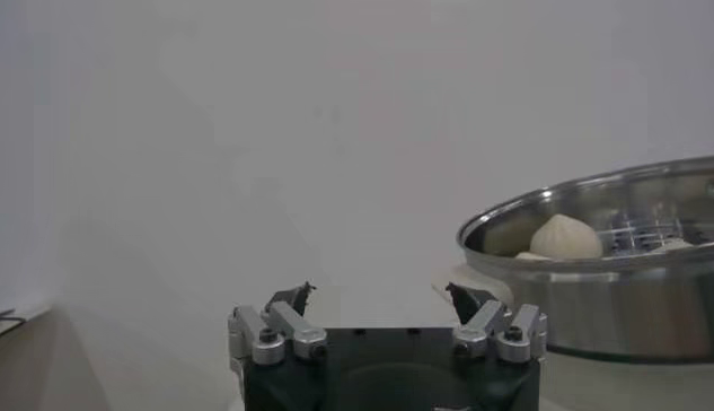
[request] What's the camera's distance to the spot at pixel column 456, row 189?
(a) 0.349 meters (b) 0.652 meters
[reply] b
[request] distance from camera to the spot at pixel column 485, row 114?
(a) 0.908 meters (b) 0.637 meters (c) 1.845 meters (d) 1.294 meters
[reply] b
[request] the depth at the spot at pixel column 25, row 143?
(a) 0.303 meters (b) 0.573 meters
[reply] b
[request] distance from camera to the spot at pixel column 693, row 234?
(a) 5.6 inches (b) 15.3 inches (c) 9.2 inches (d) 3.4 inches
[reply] b
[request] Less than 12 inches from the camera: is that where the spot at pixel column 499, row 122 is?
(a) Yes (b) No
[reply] b
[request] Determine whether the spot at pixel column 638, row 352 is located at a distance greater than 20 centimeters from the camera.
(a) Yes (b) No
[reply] a
